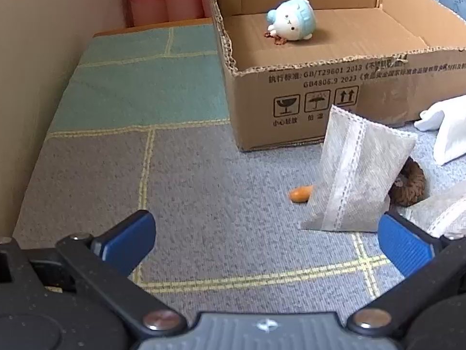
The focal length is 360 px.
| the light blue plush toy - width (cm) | 5.1 |
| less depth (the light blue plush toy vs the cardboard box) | cardboard box |
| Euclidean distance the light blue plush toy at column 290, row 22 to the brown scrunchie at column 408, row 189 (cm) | 21.6 |
